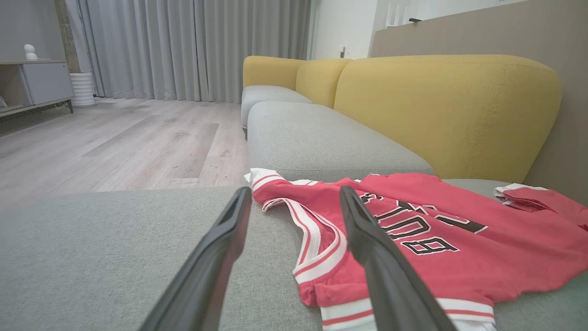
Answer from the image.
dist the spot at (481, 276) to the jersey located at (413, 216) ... 9.5 cm
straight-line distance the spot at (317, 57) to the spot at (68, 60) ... 277.7 cm
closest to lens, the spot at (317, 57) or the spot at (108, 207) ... the spot at (108, 207)
